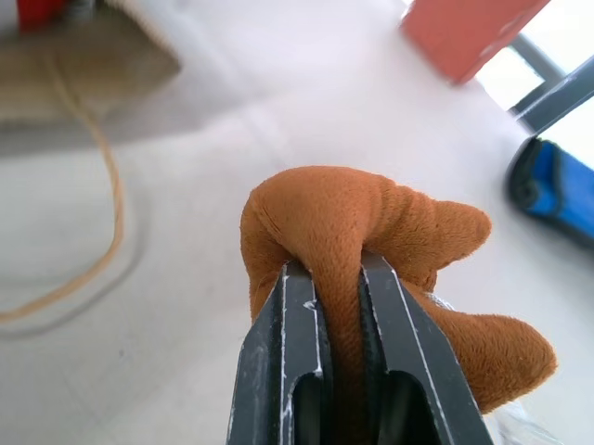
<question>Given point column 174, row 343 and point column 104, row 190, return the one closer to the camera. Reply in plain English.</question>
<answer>Should be point column 174, row 343.</answer>
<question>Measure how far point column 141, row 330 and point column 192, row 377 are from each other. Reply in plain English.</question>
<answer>Looks like 3.1 cm.</answer>
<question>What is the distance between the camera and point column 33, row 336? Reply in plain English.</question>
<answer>It's about 14.8 cm away.</answer>
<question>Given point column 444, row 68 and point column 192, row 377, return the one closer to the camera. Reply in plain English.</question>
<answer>It looks like point column 192, row 377 is nearer.</answer>
